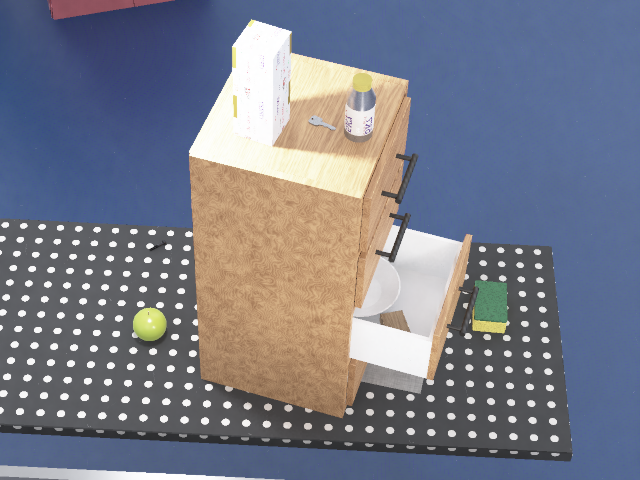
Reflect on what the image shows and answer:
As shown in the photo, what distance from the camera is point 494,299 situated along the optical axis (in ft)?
8.71

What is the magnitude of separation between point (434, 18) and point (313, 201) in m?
2.41

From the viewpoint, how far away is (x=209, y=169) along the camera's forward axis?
6.932 feet

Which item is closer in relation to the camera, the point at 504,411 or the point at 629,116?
the point at 504,411

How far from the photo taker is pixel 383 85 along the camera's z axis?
2.23m

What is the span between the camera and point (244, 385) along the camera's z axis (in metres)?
2.52

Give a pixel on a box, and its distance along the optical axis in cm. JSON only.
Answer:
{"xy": [261, 82], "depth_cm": 203.1}

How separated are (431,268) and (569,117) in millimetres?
1721

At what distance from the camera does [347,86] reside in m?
2.22

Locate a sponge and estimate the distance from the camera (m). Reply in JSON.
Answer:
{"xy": [490, 307], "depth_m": 2.641}

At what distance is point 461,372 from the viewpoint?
8.478 feet

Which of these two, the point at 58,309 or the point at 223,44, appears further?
the point at 223,44

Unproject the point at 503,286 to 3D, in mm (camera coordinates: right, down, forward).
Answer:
(365, 92, 2678)

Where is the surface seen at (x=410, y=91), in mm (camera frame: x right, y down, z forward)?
(278, -456, 4141)

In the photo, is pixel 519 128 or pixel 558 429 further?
pixel 519 128

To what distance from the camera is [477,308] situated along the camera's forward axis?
2638 mm

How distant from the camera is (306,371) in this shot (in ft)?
7.97

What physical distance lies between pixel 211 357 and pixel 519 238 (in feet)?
4.89

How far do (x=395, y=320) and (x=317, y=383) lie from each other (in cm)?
18.3
